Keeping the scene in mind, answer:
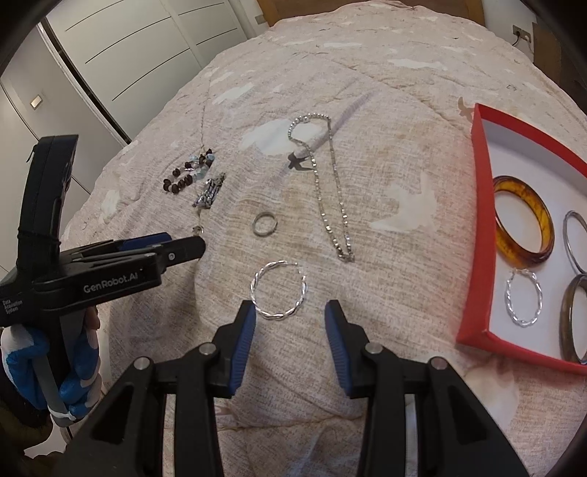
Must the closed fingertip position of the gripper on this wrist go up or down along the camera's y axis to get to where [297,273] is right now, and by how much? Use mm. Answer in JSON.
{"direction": "up", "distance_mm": 20}

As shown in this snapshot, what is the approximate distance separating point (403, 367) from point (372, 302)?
0.165 feet

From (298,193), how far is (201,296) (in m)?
0.109

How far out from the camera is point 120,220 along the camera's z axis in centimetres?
27.0

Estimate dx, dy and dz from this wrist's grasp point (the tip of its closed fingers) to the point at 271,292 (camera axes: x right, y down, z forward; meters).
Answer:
(-0.013, -0.007, 0.014)

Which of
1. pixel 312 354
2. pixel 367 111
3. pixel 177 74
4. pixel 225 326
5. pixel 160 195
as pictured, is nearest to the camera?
pixel 225 326

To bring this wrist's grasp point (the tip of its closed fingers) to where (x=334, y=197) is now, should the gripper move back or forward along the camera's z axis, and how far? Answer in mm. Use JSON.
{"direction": "forward", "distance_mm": 30}

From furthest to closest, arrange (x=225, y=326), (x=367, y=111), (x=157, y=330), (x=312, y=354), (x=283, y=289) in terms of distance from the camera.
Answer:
1. (x=367, y=111)
2. (x=157, y=330)
3. (x=283, y=289)
4. (x=312, y=354)
5. (x=225, y=326)

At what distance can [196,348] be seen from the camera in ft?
0.243

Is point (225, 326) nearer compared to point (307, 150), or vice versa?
point (225, 326)

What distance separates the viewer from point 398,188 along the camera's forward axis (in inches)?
5.66

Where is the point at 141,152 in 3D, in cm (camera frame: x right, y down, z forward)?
(-32.0, -20.4, 37.4)

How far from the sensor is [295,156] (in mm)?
193

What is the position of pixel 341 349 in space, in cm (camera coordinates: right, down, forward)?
(2.0, 4.0, 8.0)

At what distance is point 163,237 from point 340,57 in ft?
1.572

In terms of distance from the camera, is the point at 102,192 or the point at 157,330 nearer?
the point at 157,330

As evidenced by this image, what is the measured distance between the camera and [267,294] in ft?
0.471

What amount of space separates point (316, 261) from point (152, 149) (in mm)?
406

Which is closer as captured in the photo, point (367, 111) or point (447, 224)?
point (447, 224)

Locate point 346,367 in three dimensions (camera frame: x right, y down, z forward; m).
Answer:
(0.020, 0.043, 0.071)

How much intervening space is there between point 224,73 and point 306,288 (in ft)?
2.435

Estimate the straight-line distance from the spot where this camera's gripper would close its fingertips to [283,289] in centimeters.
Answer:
1.6

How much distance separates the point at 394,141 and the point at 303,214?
0.107 metres

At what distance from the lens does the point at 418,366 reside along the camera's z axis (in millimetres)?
68

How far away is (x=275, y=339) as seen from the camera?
0.126 metres

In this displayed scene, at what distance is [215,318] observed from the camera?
0.143m

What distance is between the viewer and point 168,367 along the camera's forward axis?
6.8 cm
